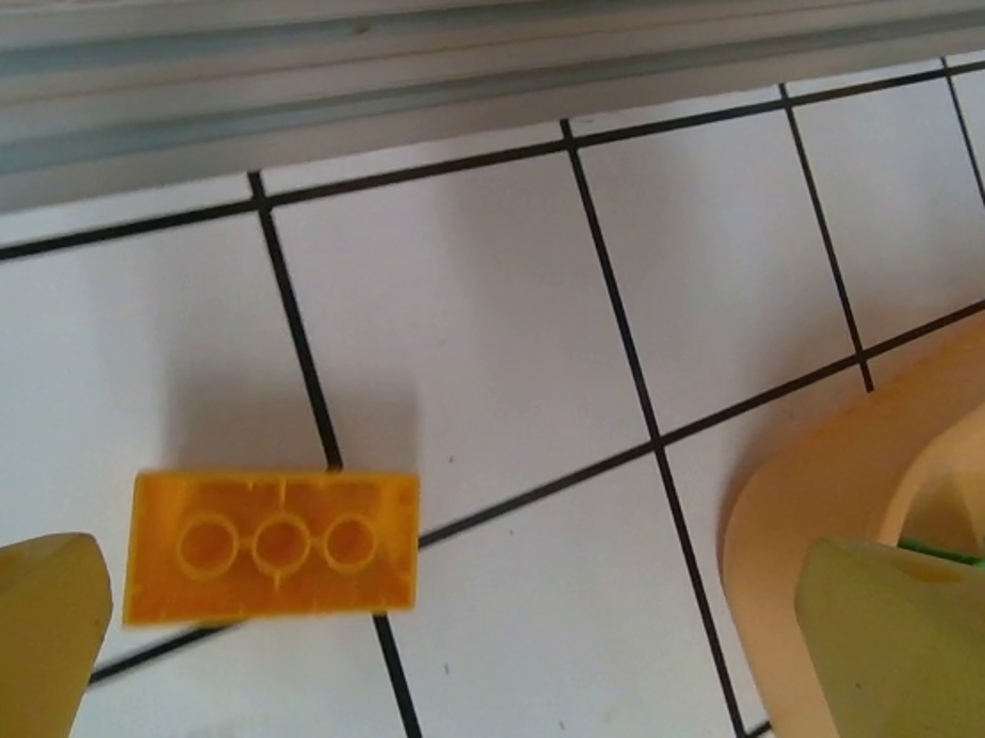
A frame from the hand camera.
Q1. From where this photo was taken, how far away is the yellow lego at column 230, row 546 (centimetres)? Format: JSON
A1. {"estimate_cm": 15}

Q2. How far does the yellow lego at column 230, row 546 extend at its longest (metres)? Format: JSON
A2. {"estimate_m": 0.06}

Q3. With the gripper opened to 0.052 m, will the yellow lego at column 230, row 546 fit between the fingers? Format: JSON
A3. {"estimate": true}

